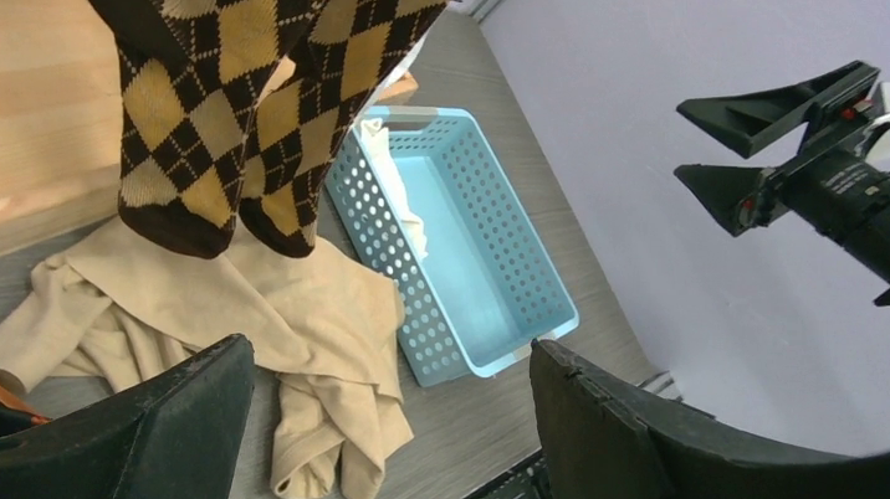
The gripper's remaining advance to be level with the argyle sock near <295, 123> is 0.203m.
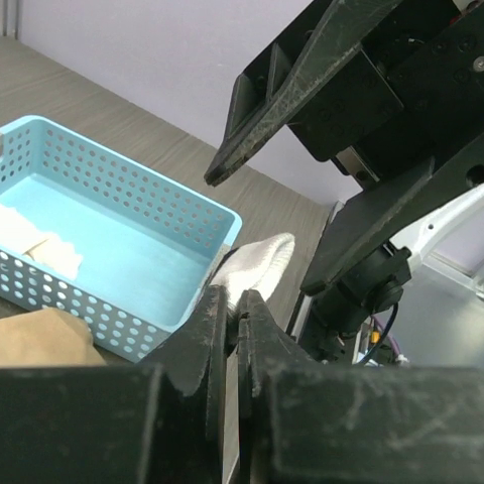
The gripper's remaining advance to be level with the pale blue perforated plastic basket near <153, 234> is 0.297m.
